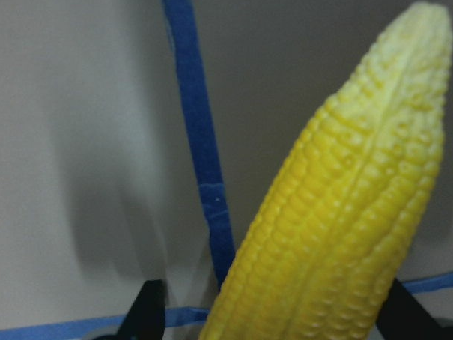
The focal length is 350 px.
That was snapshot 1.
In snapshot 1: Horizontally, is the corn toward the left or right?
right
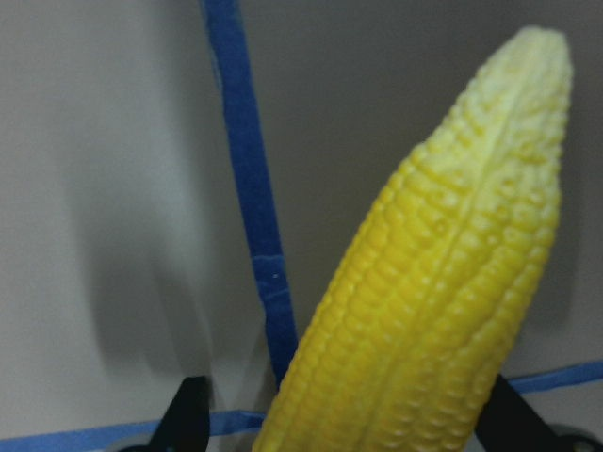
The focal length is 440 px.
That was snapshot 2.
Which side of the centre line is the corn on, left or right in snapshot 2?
right
